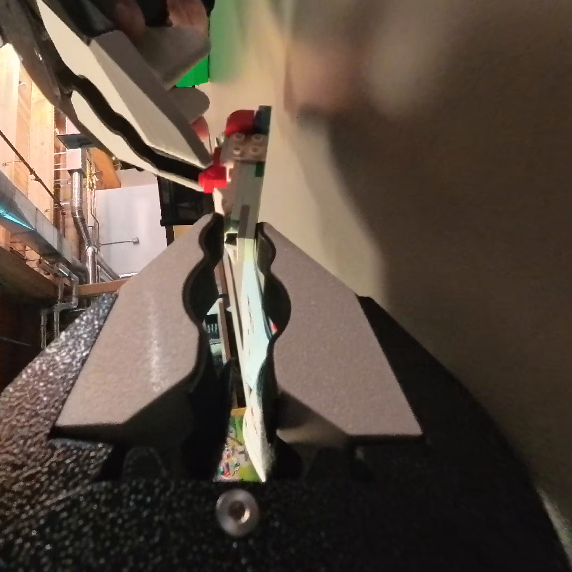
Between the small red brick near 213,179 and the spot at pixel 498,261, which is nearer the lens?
spot at pixel 498,261
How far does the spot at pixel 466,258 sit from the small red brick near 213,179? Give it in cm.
10.2
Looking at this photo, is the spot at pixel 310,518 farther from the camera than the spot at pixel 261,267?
no
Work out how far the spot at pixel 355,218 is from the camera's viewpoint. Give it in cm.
12.1
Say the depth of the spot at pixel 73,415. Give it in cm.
6.3
